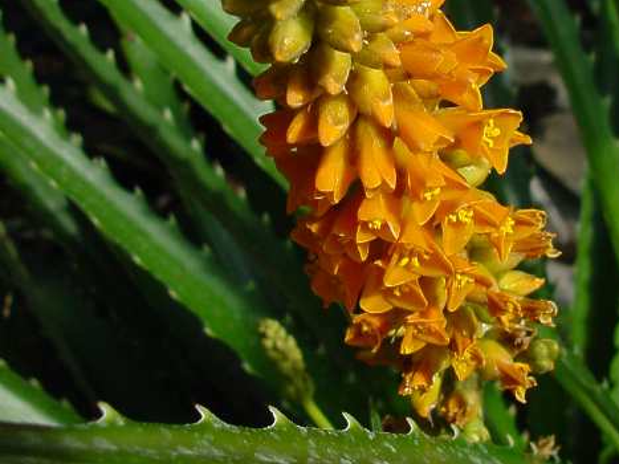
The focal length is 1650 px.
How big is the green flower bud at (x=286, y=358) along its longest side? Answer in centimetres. The estimate for the length of the green flower bud at (x=286, y=358) is 1.9 cm.
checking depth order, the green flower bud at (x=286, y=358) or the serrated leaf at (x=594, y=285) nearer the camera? When the green flower bud at (x=286, y=358) and the serrated leaf at (x=594, y=285) are compared by distance to the camera, the closer is the green flower bud.
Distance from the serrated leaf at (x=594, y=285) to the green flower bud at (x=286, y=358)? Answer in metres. The segment joining the green flower bud at (x=286, y=358) and the serrated leaf at (x=594, y=285) has a length of 0.115 m.
